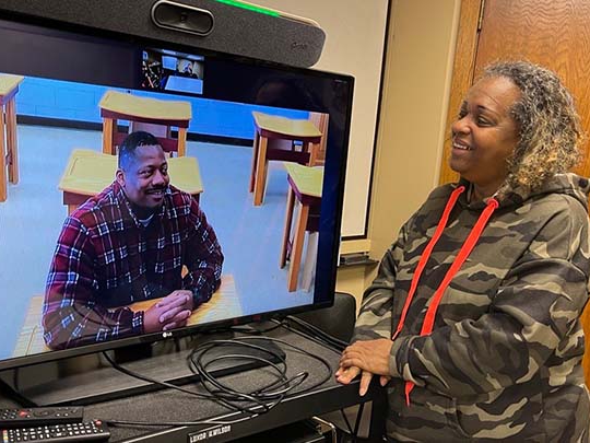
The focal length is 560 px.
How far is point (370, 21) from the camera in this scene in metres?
2.29

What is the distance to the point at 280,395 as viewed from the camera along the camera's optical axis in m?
1.20

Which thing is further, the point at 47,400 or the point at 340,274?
the point at 340,274

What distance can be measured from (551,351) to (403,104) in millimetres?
1388

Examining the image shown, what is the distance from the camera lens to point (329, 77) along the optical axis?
1416mm

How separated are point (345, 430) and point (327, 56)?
1.39m

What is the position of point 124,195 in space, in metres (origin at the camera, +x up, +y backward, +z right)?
(0.05, -1.13, -0.35)

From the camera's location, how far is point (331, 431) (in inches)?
52.8

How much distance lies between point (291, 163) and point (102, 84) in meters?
0.51

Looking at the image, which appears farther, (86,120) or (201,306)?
(201,306)

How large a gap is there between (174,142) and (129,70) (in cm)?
17

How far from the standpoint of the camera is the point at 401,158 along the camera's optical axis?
7.76ft

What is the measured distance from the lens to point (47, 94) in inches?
39.3

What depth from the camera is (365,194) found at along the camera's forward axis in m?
2.47

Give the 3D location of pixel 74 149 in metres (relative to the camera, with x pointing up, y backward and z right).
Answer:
(0.14, -1.05, -0.42)

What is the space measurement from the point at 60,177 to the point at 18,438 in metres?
0.46

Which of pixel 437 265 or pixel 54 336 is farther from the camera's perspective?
pixel 437 265

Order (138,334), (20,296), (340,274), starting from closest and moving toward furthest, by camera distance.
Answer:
1. (20,296)
2. (138,334)
3. (340,274)

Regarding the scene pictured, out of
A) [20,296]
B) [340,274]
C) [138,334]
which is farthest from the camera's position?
[340,274]

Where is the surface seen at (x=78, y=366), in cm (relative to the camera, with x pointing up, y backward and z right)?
(-32, -123, -48)

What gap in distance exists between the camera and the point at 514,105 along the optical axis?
1.27m

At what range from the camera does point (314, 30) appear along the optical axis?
4.69 ft

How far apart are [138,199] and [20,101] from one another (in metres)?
0.29
